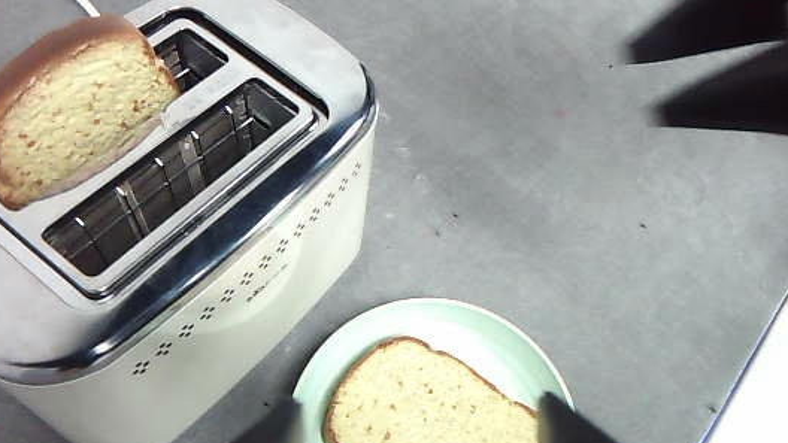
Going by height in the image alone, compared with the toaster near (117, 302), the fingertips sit lower.
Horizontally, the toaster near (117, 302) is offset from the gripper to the left.
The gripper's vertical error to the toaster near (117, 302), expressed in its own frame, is 58 mm down.
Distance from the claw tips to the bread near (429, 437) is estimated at 329 mm.
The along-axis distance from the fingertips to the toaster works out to 175 mm.
